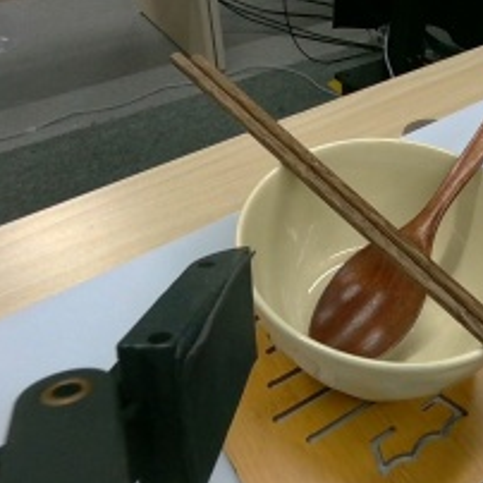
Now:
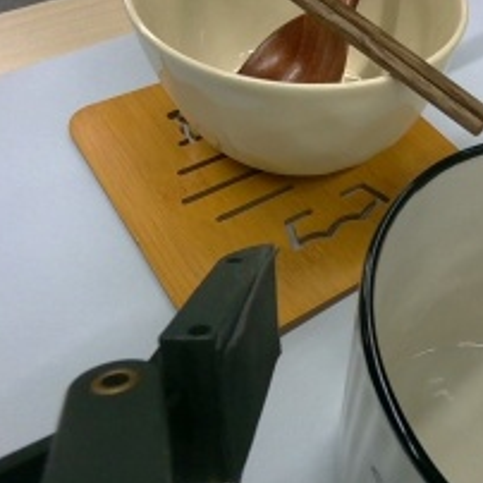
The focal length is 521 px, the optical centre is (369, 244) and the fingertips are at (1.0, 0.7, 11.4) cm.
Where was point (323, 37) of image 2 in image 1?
[401, 272]
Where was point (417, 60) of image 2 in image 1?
out of view
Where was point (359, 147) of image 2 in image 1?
[446, 387]
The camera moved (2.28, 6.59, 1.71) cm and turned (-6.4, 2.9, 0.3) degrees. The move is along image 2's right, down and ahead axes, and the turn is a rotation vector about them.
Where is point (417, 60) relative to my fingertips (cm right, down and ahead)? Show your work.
In image 1: out of view, so can't triangulate
Estimated depth: about 15.5 cm
Right of the camera = (x - centre x) * depth / focal length = (417 - 369) * 15.5 / 521 = 1.4 cm
Down from the camera = (y - centre y) * depth / focal length = (60 - 244) * 15.5 / 521 = -5.5 cm
Offset = (right, down, depth) - fingertips = (1.4, -5.5, 15.5) - (1.0, 0.7, 11.4) = (0.4, -6.2, 4.1) cm
Between the fingers? no
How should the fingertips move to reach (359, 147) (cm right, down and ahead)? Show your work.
In image 1: (446, 387)
Lens distortion: small
Without the rotation = (446, 387) rotated by (6.4, -2.9, -0.3) degrees = (418, 325)
Disparity in y = 325 - 147 = 178 px
Pixels from centre = 325 - 244 = 81 px
Depth = (focal length * move down - pixels from centre * move ahead) / disparity = (521 * 6.59 - 81 * 1.71) / 178 = (3433.39 - 138.51) / 178 = 3294.88 / 178 = 18.5 cm
Right of the camera = (x - centre x) * depth / focal length = (359 - 369) * 18.5 / 521 = -0.4 cm
Down from the camera = (y - centre y) * depth / focal length = (147 - 244) * 18.5 / 521 = -3.4 cm
Offset = (right, down, depth) - fingertips = (-0.4, -3.4, 18.5) - (1.0, 0.7, 11.4) = (-1.4, -4.1, 7.1) cm
Between the fingers? no
